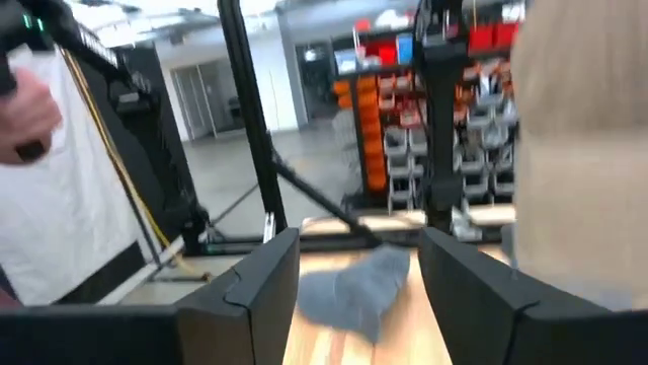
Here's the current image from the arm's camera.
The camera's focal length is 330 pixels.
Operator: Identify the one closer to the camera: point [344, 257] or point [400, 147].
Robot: Point [344, 257], it seems.
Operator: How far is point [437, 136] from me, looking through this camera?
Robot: Close to 61.4 cm.
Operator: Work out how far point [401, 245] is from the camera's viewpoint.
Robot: Around 72.6 cm.
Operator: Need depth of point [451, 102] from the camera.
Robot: 58.7 cm from the camera.
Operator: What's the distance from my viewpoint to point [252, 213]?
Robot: Its depth is about 328.9 cm.
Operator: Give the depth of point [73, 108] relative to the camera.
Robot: Point [73, 108] sits about 206.8 cm away.
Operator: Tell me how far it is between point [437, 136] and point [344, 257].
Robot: Estimated: 33.3 cm.
